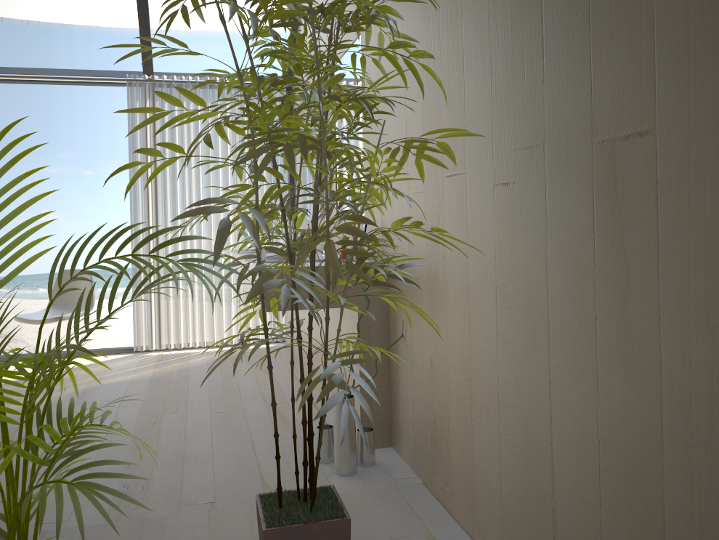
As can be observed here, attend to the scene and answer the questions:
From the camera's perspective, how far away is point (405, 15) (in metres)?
2.34

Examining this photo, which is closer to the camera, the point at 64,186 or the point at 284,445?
the point at 284,445

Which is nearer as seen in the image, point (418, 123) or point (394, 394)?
point (418, 123)

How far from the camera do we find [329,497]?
161 cm

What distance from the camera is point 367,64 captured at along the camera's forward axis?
288 cm

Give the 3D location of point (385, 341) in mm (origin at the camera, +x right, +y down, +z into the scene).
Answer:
(108, 297, 2722)

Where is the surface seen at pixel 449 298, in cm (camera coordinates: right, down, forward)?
(29, 9, 205)

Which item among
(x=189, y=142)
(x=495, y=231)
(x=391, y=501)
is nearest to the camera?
(x=495, y=231)

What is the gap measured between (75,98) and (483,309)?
14.5 meters

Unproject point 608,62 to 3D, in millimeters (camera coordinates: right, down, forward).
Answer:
(475, -394, 1202)

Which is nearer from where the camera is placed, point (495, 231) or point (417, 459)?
point (495, 231)

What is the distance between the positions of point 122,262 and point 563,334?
14436mm

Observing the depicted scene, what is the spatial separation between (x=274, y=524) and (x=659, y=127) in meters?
1.16

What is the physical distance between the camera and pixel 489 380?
1.79 meters

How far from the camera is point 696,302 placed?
1026 millimetres

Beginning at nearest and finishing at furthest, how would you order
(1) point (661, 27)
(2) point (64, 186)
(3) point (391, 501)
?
(1) point (661, 27)
(3) point (391, 501)
(2) point (64, 186)

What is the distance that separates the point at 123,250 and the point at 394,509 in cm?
1365

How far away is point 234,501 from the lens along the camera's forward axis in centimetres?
227

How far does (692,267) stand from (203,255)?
4.31 m

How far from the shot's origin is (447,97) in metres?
1.98

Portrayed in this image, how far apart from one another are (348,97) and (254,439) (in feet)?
6.03

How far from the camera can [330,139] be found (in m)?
1.44

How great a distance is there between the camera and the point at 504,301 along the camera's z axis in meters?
1.68
